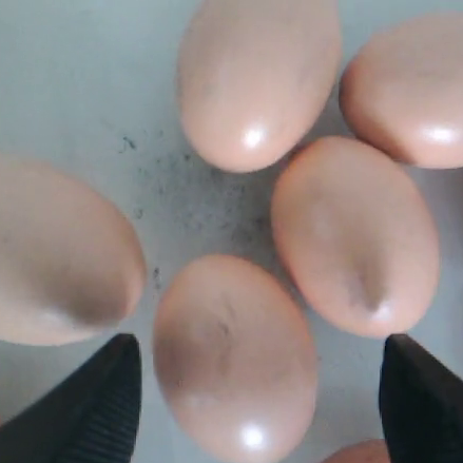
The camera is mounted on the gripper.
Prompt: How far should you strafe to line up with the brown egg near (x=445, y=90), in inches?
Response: From here, 1.8 in right.

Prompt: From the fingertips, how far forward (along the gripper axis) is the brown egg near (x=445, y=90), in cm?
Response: Around 3.2 cm forward.

